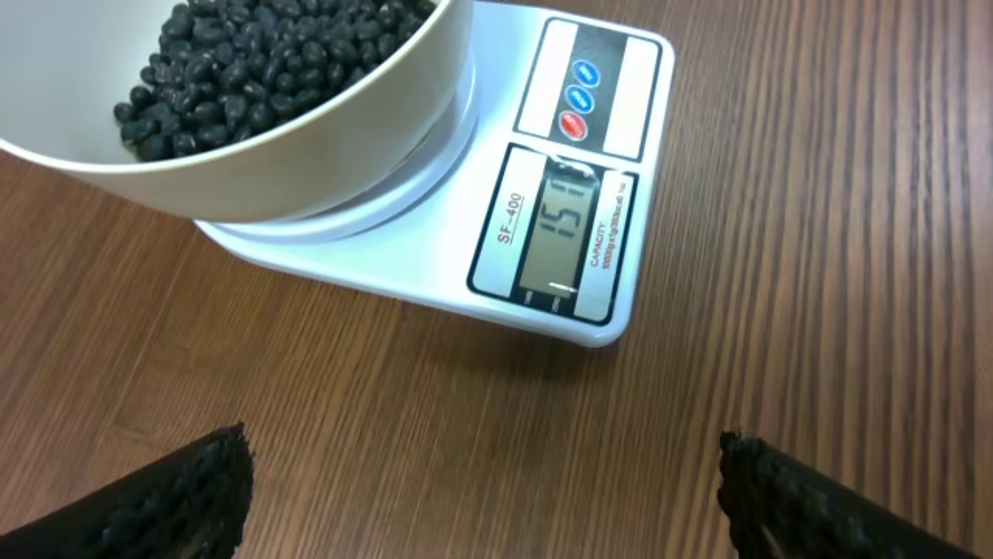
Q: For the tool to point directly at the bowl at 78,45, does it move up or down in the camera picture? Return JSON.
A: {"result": "up"}
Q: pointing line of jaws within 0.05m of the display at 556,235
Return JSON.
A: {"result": true}
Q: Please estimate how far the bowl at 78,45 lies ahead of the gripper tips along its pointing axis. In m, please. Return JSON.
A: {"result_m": 0.139}
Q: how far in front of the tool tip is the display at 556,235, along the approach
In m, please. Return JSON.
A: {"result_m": 0.116}
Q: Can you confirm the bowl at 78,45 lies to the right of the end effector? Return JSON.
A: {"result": false}
